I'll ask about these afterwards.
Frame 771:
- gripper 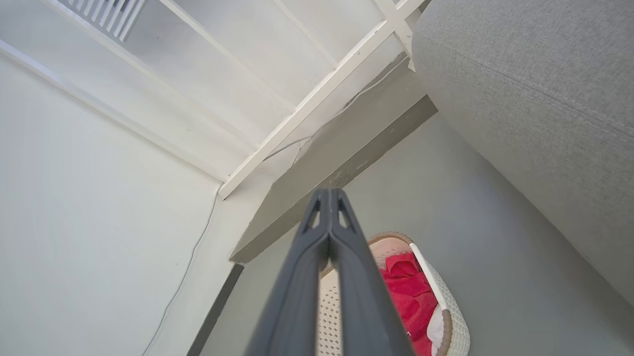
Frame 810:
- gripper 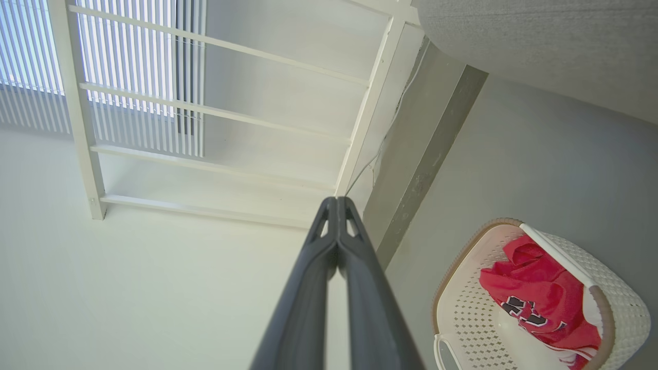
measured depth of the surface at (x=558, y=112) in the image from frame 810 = 45 cm
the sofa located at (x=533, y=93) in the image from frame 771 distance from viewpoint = 21 cm
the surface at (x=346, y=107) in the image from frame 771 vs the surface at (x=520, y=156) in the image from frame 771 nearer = the surface at (x=520, y=156) in the image from frame 771
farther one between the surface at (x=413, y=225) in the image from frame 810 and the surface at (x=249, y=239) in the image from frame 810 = the surface at (x=249, y=239) in the image from frame 810
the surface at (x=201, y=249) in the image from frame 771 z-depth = 98 cm
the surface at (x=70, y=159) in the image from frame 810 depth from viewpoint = 93 cm
